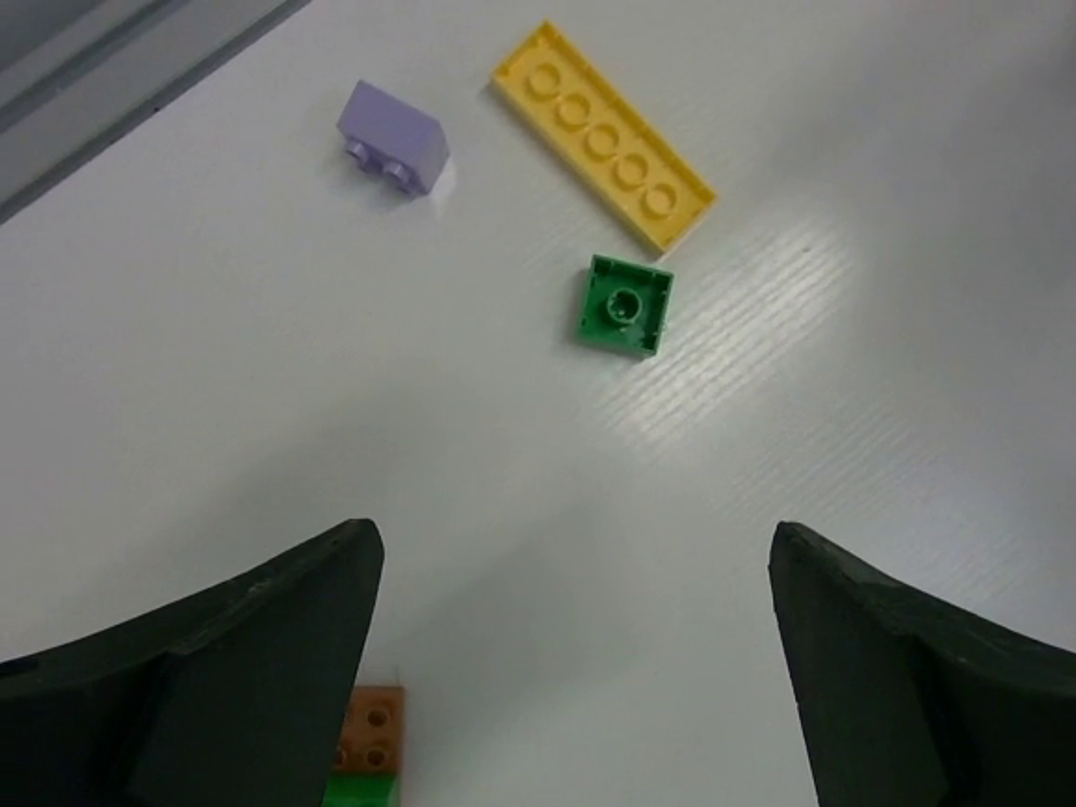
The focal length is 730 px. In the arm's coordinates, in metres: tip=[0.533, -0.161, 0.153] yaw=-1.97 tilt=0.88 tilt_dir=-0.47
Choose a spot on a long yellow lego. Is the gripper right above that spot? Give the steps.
Long yellow lego: at (551, 84)
Going straight down, the gripper lands at: (558, 494)
Gap right in the image ≈ -0.001 m
Gap up in the image ≈ 0.160 m
Image right, in the arm's axes = (cos(yaw), sin(yaw)) = (cos(-1.97), sin(-1.97)) = (-0.389, -0.921)
Image up, in the arm's axes = (-sin(yaw), cos(yaw)) = (0.921, -0.389)
Move = gap right * image right + gap up * image up = -0.001 * (-0.389, -0.921) + 0.160 * (0.921, -0.389) = (0.148, -0.061) m
Target = tip + move = (0.533, -0.161) + (0.148, -0.061) = (0.681, -0.222) m
Length of the move = sqrt(0.148^2 + (-0.061)^2) = 0.160 m
Lined up (within 0.02 m)? 0.160 >= 0.02, so no
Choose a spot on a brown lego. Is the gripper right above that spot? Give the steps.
Brown lego: at (368, 742)
Going straight down, the gripper lands at: (558, 494)
Gap right in the image ≈ -0.076 m
Gap up in the image ≈ -0.096 m
Image right, in the arm's axes = (cos(yaw), sin(yaw)) = (cos(-1.97), sin(-1.97)) = (-0.389, -0.921)
Image up, in the arm's axes = (-sin(yaw), cos(yaw)) = (0.921, -0.389)
Move = gap right * image right + gap up * image up = -0.076 * (-0.389, -0.921) + (-0.096) * (0.921, -0.389) = (-0.059, 0.107) m
Target = tip + move = (0.533, -0.161) + (-0.059, 0.107) = (0.474, -0.054) m
Length of the move = sqrt((-0.059)^2 + 0.107^2) = 0.122 m
Lined up (within 0.02 m)? 0.122 >= 0.02, so no
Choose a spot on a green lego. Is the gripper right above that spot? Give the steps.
Green lego: at (625, 302)
Going straight down, the gripper lands at: (558, 494)
Gap right in the image ≈ 0.027 m
Gap up in the image ≈ 0.075 m
Image right, in the arm's axes = (cos(yaw), sin(yaw)) = (cos(-1.97), sin(-1.97)) = (-0.389, -0.921)
Image up, in the arm's axes = (-sin(yaw), cos(yaw)) = (0.921, -0.389)
Move = gap right * image right + gap up * image up = 0.027 * (-0.389, -0.921) + 0.075 * (0.921, -0.389) = (0.059, -0.054) m
Target = tip + move = (0.533, -0.161) + (0.059, -0.054) = (0.592, -0.215) m
Length of the move = sqrt(0.059^2 + (-0.054)^2) = 0.080 m
Lined up (within 0.02 m)? 0.080 >= 0.02, so no
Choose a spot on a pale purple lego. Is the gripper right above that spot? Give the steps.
Pale purple lego: at (394, 140)
Going straight down, the gripper lands at: (558, 494)
Gap right in the image ≈ -0.057 m
Gap up in the image ≈ 0.127 m
Image right, in the arm's axes = (cos(yaw), sin(yaw)) = (cos(-1.97), sin(-1.97)) = (-0.389, -0.921)
Image up, in the arm's axes = (-sin(yaw), cos(yaw)) = (0.921, -0.389)
Move = gap right * image right + gap up * image up = -0.057 * (-0.389, -0.921) + 0.127 * (0.921, -0.389) = (0.139, 0.003) m
Target = tip + move = (0.533, -0.161) + (0.139, 0.003) = (0.672, -0.158) m
Length of the move = sqrt(0.139^2 + 0.003^2) = 0.139 m
Lined up (within 0.02 m)? 0.139 >= 0.02, so no
